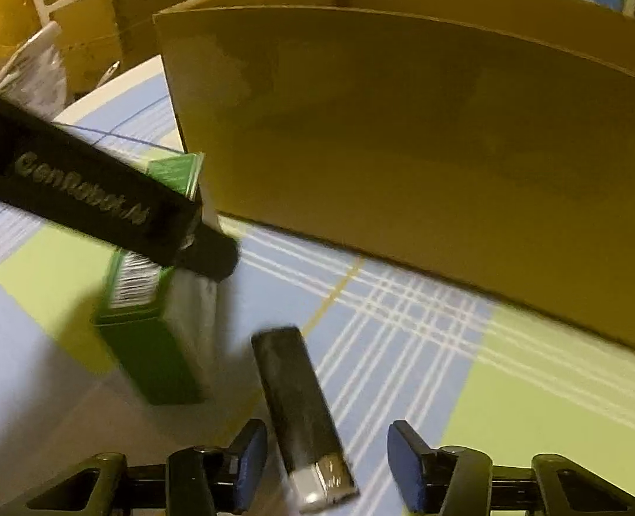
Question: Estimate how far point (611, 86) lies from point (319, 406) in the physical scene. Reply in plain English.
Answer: 161 millimetres

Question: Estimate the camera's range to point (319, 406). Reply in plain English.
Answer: Maybe 163 millimetres.

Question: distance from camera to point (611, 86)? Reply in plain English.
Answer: Somewhere near 118 millimetres.

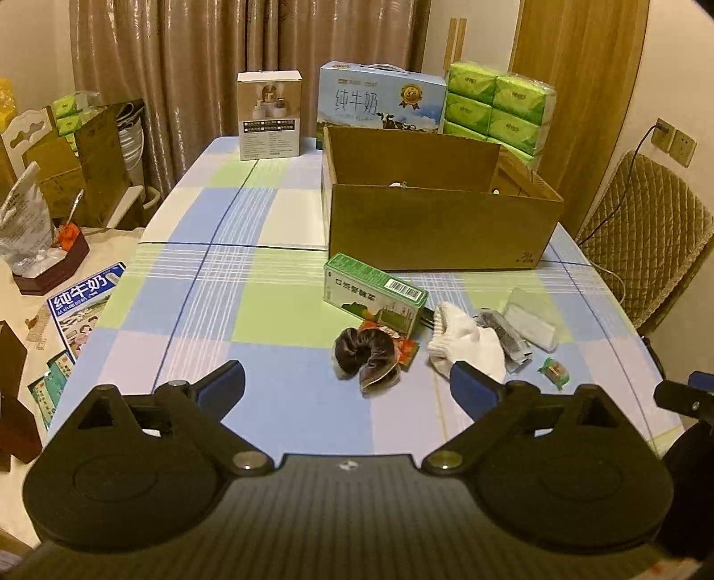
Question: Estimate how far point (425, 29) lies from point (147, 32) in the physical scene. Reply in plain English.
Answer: 1312 millimetres

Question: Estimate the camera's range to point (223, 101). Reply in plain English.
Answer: Maybe 1353 millimetres.

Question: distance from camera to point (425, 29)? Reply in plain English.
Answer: Somewhere near 1194 millimetres.

